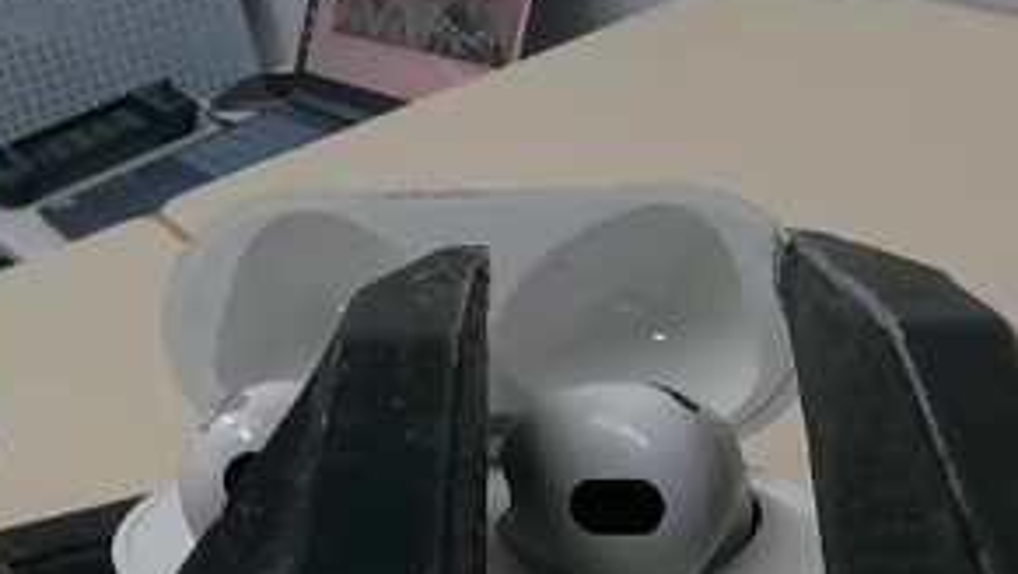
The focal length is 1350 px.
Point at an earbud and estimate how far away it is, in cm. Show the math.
Location: (624, 495)
Opposite edges: (509, 488), (750, 488)
Apparent size = 750 - 509 = 241 px
Real size: about 1.9 cm
Depth = focal length * real size / apparent size = 1350 * 1.9 / 241 = 10.6 cm
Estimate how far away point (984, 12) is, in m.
0.763
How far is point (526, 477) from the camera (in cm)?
10.6
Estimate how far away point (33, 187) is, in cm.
111.3
